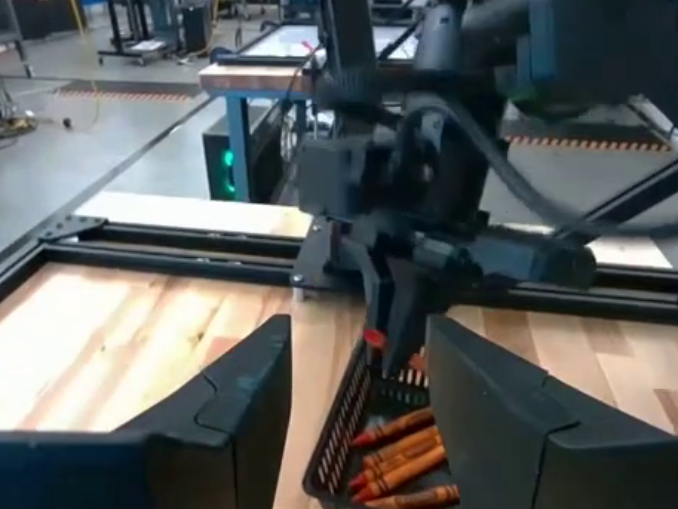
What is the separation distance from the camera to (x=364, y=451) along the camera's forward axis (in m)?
0.349

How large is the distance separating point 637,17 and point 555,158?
3239 millimetres

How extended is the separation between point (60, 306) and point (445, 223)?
42.4 cm

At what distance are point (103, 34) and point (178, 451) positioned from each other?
6812 mm

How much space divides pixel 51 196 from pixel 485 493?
10.087 feet

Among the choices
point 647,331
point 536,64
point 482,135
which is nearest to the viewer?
point 536,64

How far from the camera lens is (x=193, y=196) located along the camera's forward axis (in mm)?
2654

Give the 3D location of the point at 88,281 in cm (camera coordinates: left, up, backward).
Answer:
(28.1, -3.0, -52.6)

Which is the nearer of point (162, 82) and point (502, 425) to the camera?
point (502, 425)

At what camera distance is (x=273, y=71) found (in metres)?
1.463

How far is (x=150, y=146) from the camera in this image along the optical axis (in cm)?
330.3

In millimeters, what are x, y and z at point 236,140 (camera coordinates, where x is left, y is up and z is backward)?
(338, 376, -1572)

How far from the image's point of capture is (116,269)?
21.54 inches

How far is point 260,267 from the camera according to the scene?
0.525 meters

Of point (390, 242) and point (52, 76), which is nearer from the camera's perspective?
point (390, 242)

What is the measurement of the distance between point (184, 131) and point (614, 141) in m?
3.061

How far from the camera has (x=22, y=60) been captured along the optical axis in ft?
15.311

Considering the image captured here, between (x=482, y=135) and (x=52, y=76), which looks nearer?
(x=482, y=135)

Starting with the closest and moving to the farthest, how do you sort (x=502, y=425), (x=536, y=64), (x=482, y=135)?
(x=502, y=425)
(x=536, y=64)
(x=482, y=135)

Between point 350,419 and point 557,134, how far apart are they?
362.1 cm

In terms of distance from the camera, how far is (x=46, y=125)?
12.106ft

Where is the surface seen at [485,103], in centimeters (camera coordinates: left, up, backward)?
(-7.5, 7.7, -24.8)

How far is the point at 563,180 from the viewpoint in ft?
9.271
